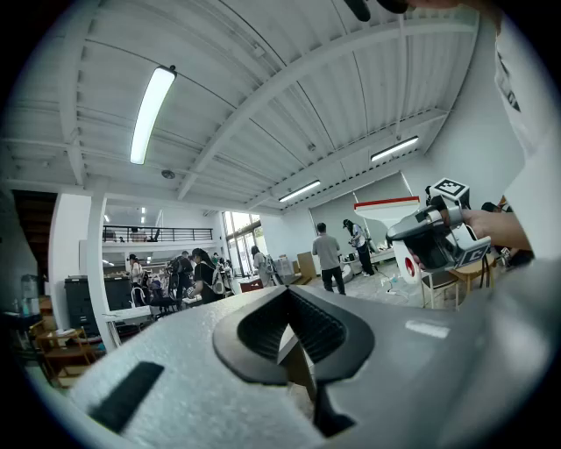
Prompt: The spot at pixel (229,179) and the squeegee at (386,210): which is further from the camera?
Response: spot at pixel (229,179)

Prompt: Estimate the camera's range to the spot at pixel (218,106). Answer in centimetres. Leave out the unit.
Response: 112.1

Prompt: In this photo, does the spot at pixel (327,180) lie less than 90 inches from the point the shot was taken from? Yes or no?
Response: No

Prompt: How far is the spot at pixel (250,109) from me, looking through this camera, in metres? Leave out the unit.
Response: 1.123

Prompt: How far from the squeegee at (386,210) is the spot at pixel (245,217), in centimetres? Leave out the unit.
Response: 565.5

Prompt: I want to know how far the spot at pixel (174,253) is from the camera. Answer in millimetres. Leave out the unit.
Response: 5768

